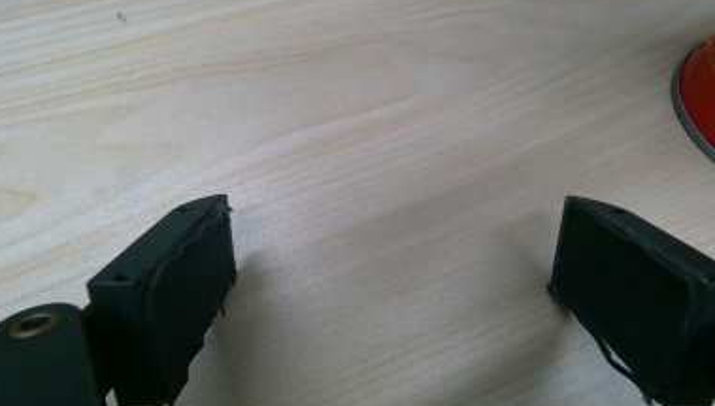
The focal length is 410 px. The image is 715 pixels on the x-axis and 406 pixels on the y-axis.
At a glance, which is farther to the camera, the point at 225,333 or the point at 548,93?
the point at 548,93

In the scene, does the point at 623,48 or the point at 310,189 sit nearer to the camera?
the point at 310,189

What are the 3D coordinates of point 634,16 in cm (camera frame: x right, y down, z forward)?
(10.3, -7.0, 15.0)

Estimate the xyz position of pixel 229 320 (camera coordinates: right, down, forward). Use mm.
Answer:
(-31, 28, 99)

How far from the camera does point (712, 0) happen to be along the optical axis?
0.505 ft

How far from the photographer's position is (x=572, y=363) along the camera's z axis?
0.094 meters

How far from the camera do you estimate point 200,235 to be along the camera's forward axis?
0.074m

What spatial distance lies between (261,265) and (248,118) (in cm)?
4.9

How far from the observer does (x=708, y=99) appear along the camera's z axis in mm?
117

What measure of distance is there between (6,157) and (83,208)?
0.111ft

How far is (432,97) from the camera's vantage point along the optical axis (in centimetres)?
13.2

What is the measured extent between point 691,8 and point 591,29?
0.042m

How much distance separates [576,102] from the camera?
13.1 centimetres

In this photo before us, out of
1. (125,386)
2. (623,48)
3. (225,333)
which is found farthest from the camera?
(623,48)

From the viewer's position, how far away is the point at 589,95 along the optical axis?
0.433 feet

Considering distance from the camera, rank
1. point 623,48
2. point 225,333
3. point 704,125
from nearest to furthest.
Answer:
point 225,333, point 704,125, point 623,48

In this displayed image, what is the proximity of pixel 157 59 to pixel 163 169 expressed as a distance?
47 millimetres

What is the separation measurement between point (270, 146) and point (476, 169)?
0.061 m

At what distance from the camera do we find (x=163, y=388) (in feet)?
0.207

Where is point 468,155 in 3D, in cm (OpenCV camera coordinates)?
(3.3, -1.4, 12.1)

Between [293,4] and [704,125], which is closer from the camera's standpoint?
[704,125]

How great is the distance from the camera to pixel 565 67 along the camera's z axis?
138 millimetres

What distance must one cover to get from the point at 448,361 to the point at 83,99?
137 millimetres
